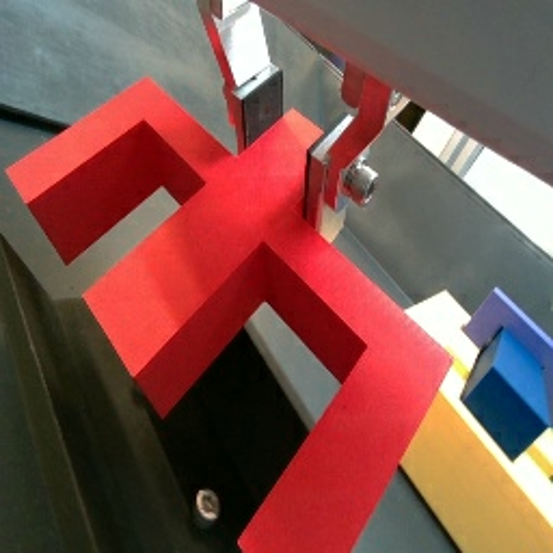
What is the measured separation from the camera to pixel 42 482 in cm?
11.7

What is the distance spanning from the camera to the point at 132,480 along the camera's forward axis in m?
0.128

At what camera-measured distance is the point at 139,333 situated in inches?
3.93

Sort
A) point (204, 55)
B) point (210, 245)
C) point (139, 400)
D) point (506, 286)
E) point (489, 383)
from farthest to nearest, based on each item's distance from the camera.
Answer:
point (506, 286), point (204, 55), point (489, 383), point (139, 400), point (210, 245)

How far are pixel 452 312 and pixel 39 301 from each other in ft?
1.231

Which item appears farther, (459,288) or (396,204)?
(396,204)

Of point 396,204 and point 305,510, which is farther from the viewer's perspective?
point 396,204

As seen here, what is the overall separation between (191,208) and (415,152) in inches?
19.19

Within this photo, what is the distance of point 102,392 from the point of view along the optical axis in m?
0.143

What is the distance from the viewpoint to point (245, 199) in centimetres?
12.4

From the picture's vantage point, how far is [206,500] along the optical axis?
0.133 meters

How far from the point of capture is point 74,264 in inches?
7.40

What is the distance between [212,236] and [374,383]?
0.063 meters

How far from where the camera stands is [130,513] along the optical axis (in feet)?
0.396

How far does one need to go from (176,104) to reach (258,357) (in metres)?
0.092

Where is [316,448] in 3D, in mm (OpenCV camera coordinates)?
(12, 33, 86)

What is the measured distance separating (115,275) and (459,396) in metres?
0.221

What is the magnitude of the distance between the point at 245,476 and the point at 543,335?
0.307 meters

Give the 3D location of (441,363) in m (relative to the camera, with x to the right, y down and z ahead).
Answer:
(0.050, 0.019, 0.097)

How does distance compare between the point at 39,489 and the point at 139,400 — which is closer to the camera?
the point at 39,489

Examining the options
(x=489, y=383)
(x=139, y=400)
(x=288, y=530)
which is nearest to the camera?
(x=288, y=530)

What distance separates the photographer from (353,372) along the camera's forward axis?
95 millimetres

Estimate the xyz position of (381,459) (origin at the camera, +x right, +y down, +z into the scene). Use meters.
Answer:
(0.028, 0.035, 0.085)
